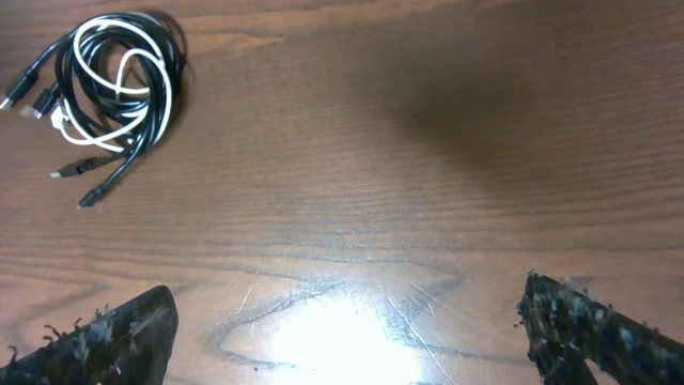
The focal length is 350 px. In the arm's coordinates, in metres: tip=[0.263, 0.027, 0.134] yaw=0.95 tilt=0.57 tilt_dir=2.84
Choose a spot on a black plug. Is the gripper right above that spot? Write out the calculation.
Black plug: pixel (15, 91)
Going straight down, the gripper lands at: (380, 265)
Gap right in the picture ≈ -0.313 m
Gap up in the picture ≈ 0.140 m
Picture right, in the arm's axes = (cos(yaw), sin(yaw)) = (cos(0.95), sin(0.95)) = (0.582, 0.813)
Picture up, in the arm's axes = (-sin(yaw), cos(yaw)) = (-0.813, 0.582)
Move = gap right × picture right + gap up × picture up = -0.313 × (0.582, 0.813) + 0.140 × (-0.813, 0.582) = (-0.296, -0.173) m
Target = tip + move = (0.263, 0.027) + (-0.296, -0.173) = (-0.033, -0.146) m
Distance to move = √((-0.296)² + (-0.173)²) = 0.343 m
Lined up (within 0.02 m)? 0.343 ≥ 0.02, so no
